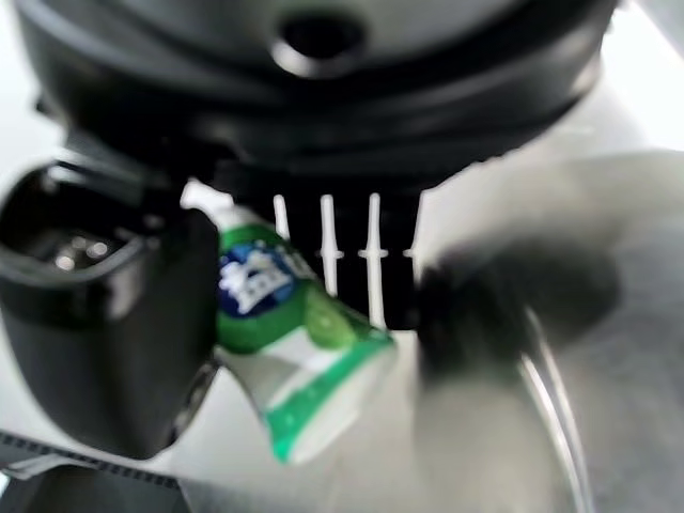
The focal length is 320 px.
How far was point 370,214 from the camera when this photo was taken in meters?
0.10

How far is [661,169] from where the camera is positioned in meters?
0.07

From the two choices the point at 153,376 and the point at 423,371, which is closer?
the point at 153,376

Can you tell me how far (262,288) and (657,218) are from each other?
90 millimetres

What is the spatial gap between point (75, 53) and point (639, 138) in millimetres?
116

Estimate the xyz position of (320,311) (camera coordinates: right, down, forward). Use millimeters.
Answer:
(-5, 11, 81)

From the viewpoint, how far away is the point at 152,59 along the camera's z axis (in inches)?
1.76

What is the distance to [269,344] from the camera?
0.08 metres

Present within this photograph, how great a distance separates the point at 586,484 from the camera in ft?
0.23

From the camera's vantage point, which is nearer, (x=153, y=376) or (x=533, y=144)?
(x=153, y=376)

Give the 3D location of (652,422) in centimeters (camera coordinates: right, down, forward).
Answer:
(6.2, 3.1, 6.4)

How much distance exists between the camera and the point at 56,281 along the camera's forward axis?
0.05 meters

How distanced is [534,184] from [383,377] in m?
0.07

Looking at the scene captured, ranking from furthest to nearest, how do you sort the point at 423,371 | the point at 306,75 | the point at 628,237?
the point at 423,371, the point at 628,237, the point at 306,75

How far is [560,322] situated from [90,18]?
0.355 feet

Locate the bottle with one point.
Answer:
(286, 354)

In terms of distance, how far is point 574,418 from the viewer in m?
0.07

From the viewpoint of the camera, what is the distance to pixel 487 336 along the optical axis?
93mm
